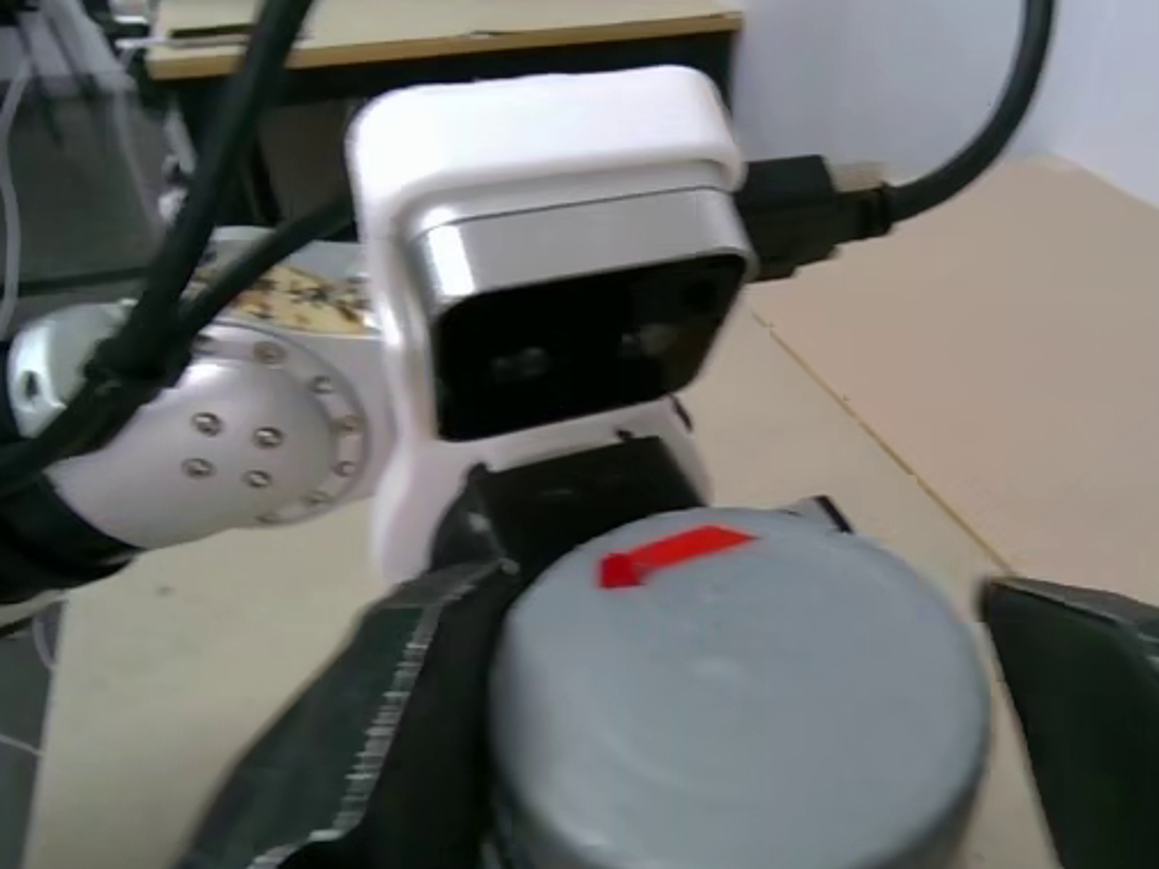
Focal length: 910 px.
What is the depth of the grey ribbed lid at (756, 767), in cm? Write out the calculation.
Actual size ≈ 4.5 cm
Edge pixels: (496, 767), (987, 767)
Size in the image = 987 − 496 = 491 px
Depth = focal length × actual size ÷ size in the image = 910 × 4.5 ÷ 491 = 8.3 cm
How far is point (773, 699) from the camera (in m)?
0.086
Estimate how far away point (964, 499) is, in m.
0.450
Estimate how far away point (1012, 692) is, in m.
0.093
